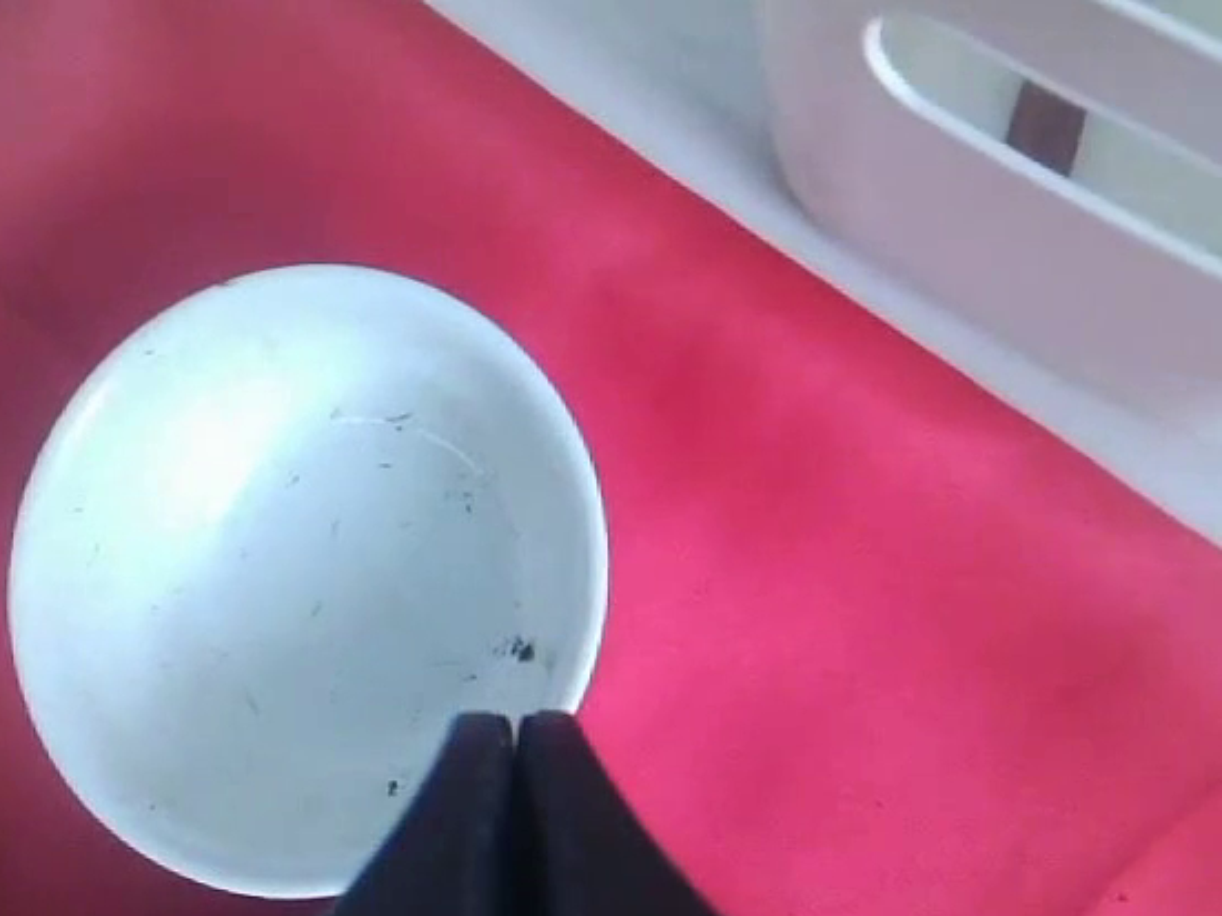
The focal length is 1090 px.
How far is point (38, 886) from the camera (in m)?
0.276
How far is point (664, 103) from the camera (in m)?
0.276
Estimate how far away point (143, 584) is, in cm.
26.1
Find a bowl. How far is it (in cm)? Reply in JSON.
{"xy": [313, 526], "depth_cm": 27.3}
